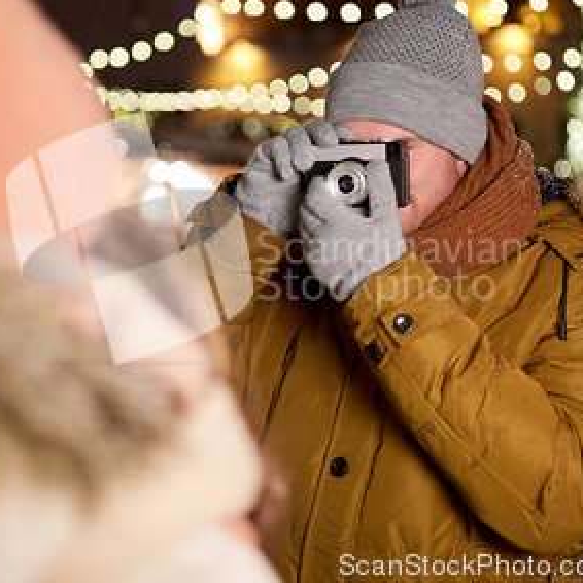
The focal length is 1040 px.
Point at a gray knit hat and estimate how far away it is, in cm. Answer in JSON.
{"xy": [417, 66], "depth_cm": 151.1}
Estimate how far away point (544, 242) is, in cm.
144.5
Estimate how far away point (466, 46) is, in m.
1.542
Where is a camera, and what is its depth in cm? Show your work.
Pixel: (353, 169)
Edge pixels: (305, 172), (406, 167)
Size in pixels = sqrt((406 - 305)**2 + (172 - 167)**2) = 101 px
True size ~ 12.5 cm
Distance = focal length * true size / size in pixels = 1040 * 12.5 / 101 = 128.7 cm
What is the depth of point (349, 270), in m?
1.246
